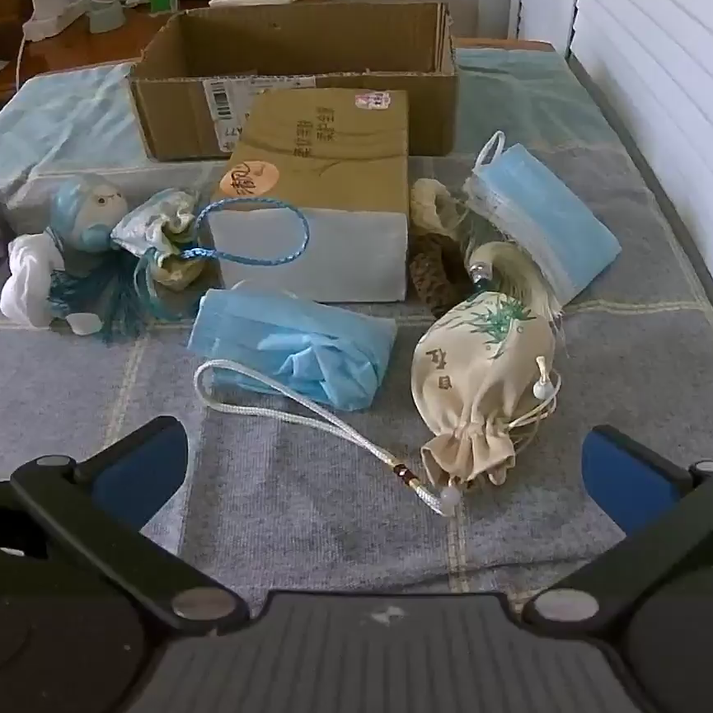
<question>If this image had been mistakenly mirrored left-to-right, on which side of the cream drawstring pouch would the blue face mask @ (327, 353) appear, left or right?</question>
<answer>Right</answer>
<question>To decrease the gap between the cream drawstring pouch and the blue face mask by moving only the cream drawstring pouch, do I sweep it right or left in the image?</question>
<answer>Left</answer>
